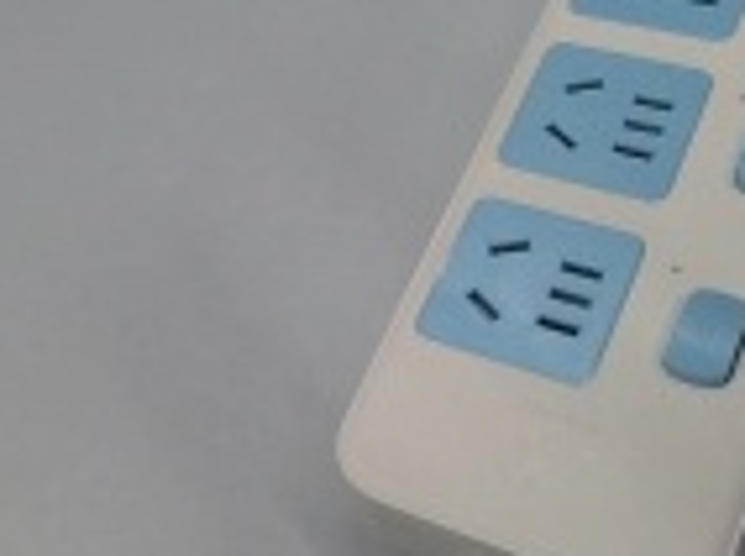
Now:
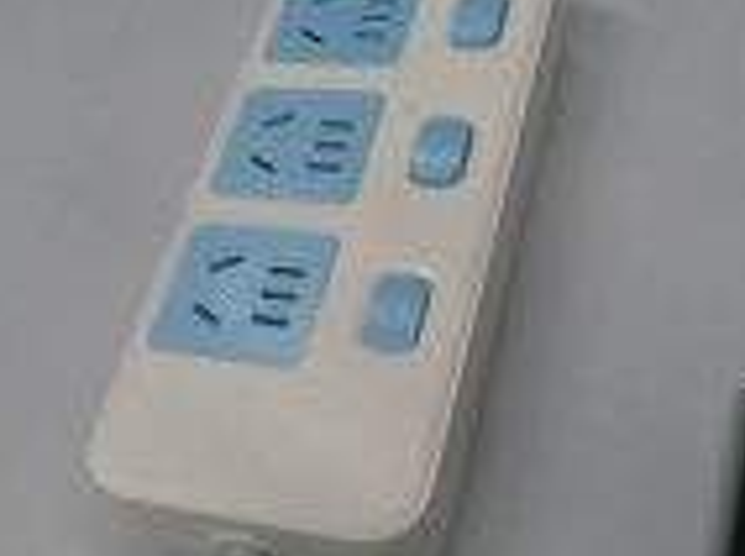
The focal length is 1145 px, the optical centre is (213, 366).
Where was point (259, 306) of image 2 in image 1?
[545, 306]
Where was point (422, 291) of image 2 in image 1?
[741, 319]
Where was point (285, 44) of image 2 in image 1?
out of view
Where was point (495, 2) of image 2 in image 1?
out of view
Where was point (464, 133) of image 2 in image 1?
out of view
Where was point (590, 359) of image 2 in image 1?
out of view
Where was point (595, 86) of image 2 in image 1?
out of view
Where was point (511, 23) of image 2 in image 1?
out of view
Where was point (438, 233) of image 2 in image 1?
out of view
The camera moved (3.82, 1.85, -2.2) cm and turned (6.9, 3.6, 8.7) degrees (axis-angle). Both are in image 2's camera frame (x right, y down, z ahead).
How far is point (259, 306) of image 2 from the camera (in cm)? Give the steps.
Match in image 1: (545, 306)
Lens distortion: small
With the camera's turn undone = (545, 306) rotated by (-6.9, -3.6, -8.7) degrees = (466, 400)
Disparity in x = 466 − 259 = 207 px
Pixels from centre = 466 − 213 = 253 px
Depth = (focal length × move right − pixels from centre × move ahead) ÷ disparity = (1145 × 3.82 − 253 × (-2.2)) ÷ 207 = (4373.9 − (-556.6)) ÷ 207 = 4930.5 ÷ 207 = 23.8 cm
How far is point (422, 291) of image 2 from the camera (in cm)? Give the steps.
Match in image 1: (741, 319)
Lens distortion: small
With the camera's turn undone = (741, 319) rotated by (-6.9, -3.6, -8.7) degrees = (653, 384)
Disparity in x = 653 − 422 = 231 px
Pixels from centre = 653 − 213 = 440 px
Depth = (focal length × move right − pixels from centre × move ahead) ÷ disparity = (1145 × 3.82 − 440 × (-2.2)) ÷ 231 = (4373.9 − (-968)) ÷ 231 = 5341.9 ÷ 231 = 23.1 cm
